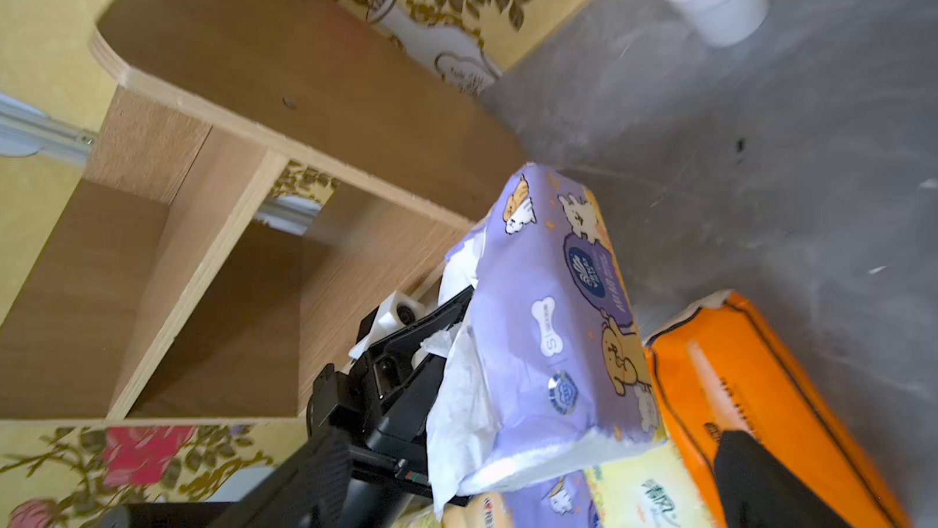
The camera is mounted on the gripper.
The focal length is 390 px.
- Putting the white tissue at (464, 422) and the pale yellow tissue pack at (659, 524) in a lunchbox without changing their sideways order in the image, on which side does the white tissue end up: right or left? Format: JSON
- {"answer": "left"}
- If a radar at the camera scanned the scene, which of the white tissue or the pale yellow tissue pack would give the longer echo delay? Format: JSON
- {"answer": "the pale yellow tissue pack"}
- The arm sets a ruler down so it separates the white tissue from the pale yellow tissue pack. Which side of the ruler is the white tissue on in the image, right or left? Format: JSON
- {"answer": "left"}
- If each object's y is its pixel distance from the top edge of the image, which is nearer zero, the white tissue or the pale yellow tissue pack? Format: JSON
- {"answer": "the white tissue"}
